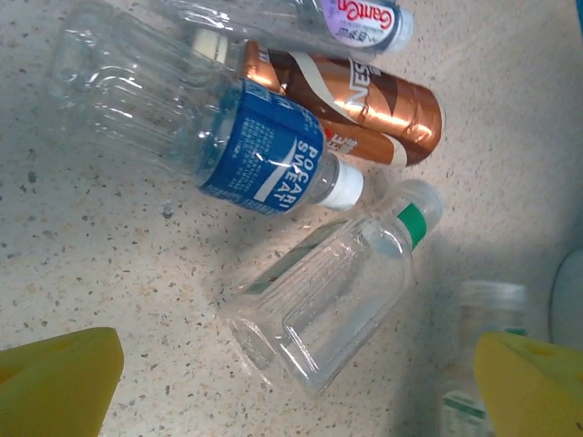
the white cap near <342, 198> forward separation from fingertips along the tool axis	123 millimetres
wrist cam up-down from the gripper axis to the blue-labelled bottle near <130, 90>	Up 54 millimetres
the blue-labelled bottle near <130, 90> side relative to gripper (left/right)	Left
the white cap near <342, 198> offset from gripper (L/R)	Right 26 millimetres
the green label near <324, 231> z-depth	207 millimetres
the green label near <324, 231> lateral offset relative to the gripper	Right 16 millimetres
remaining stroke from the gripper tips to the blue-labelled bottle near <130, 90>	78 millimetres
